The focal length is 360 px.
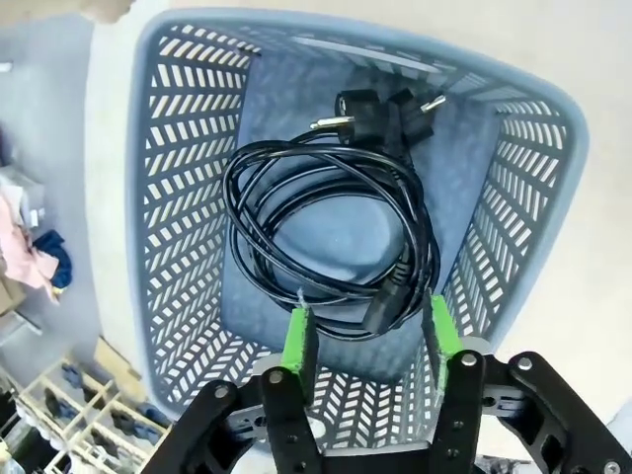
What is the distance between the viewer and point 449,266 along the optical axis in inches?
11.12

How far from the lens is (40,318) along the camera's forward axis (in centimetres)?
232.8

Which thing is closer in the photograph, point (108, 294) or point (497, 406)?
point (497, 406)

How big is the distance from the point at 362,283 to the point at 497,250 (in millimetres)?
122

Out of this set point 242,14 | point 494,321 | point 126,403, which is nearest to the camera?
point 242,14

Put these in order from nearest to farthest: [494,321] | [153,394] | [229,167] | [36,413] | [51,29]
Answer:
[494,321] → [229,167] → [153,394] → [51,29] → [36,413]

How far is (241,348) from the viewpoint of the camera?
358 mm

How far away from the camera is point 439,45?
4.74 inches

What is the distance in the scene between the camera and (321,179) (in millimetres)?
283

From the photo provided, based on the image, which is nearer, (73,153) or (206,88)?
(206,88)

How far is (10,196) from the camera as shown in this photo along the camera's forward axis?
150.0 centimetres

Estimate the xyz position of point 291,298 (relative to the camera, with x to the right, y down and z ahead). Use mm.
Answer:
(-22, 50, 315)

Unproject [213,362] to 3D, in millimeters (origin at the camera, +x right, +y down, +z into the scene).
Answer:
(-103, 119, 333)

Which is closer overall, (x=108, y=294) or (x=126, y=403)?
(x=108, y=294)

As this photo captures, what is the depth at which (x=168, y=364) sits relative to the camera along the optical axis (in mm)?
288

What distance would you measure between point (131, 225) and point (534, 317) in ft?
1.100

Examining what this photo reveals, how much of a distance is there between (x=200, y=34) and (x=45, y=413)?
3166 millimetres

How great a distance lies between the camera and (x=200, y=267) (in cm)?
30.0

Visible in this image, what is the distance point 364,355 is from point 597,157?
0.281m

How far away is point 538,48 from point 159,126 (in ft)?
0.882

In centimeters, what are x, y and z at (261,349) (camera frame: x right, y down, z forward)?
(-5.9, 11.2, 36.4)

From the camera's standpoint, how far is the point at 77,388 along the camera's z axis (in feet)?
7.539

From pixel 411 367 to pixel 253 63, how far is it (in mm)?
309
